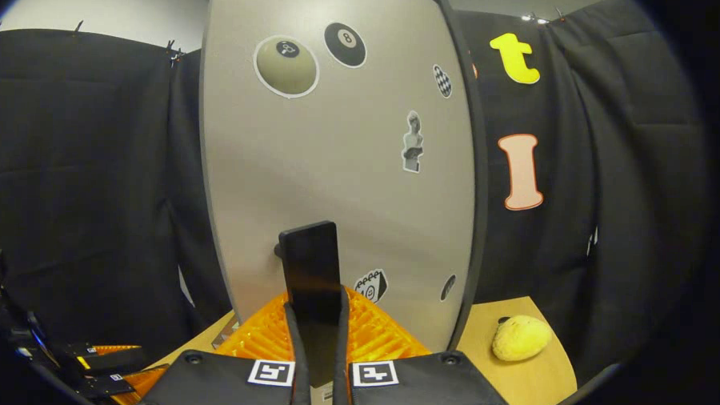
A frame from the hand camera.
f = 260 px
Query: the depth at pixel (138, 238), in millimeters?
Result: 490 millimeters.
Query: the depth at pixel (164, 333), in millimeters?
Result: 523 millimeters.
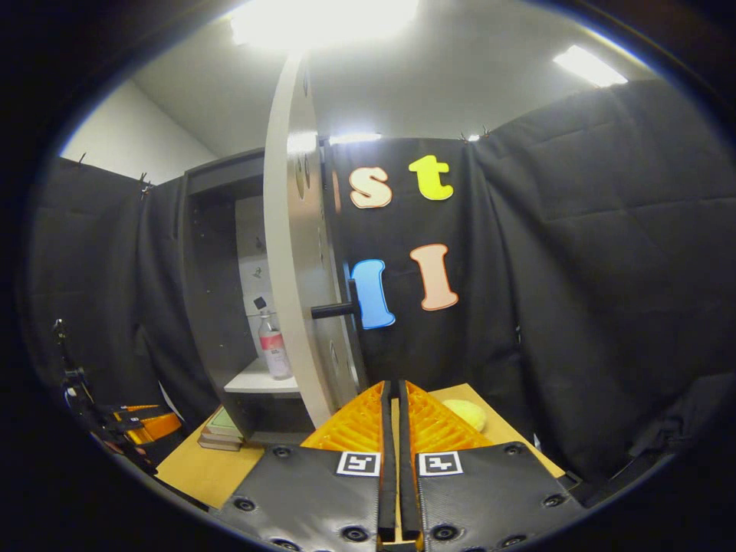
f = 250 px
Query: the depth at pixel (395, 179), in millimeters?
Result: 1024 millimeters.
Query: the depth at pixel (540, 250), in millimeters?
Result: 753 millimeters.
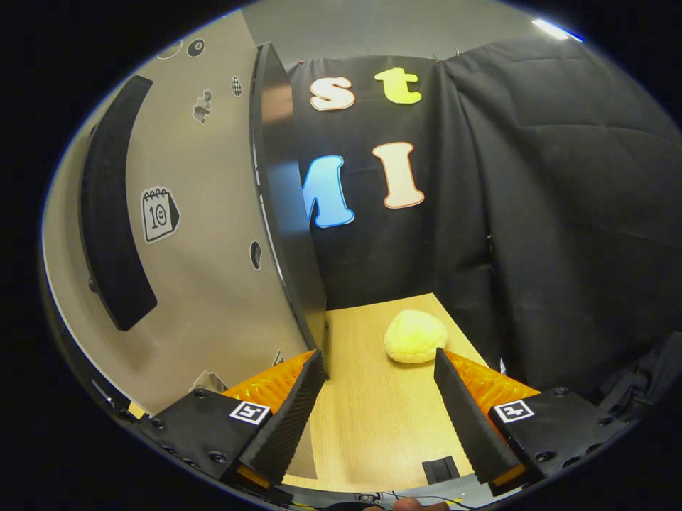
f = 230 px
Query: the depth at the open door at (205, 235), in millimeters?
Result: 191 millimeters.
Query: the depth at pixel (491, 193), in millimeters?
Result: 658 millimeters.
